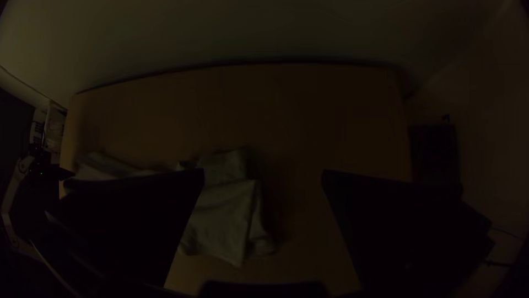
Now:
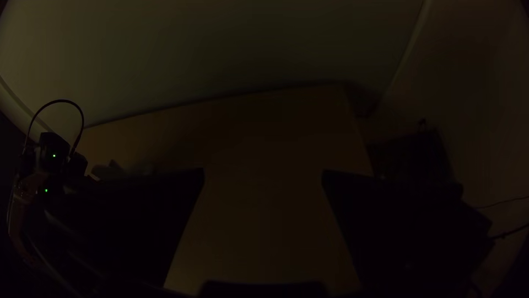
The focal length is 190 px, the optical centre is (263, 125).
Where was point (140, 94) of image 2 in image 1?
[141, 53]
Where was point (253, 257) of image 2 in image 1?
[273, 266]
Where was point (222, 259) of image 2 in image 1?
[239, 265]
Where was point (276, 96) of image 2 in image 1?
[320, 71]
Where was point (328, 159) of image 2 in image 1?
[372, 163]
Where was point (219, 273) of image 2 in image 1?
[233, 278]
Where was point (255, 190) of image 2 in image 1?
[285, 193]
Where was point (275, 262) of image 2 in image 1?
[296, 271]
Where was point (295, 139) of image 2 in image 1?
[339, 133]
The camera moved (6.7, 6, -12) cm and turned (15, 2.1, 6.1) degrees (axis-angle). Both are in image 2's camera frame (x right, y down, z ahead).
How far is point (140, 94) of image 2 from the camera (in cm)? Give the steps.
Match in image 1: (141, 53)
Lens distortion: too large to triangulate
Estimated depth ≈ 52.5 cm
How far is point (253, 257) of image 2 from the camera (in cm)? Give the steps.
Match in image 1: (273, 266)
Lens distortion: too large to triangulate
Estimated depth ≈ 34.5 cm
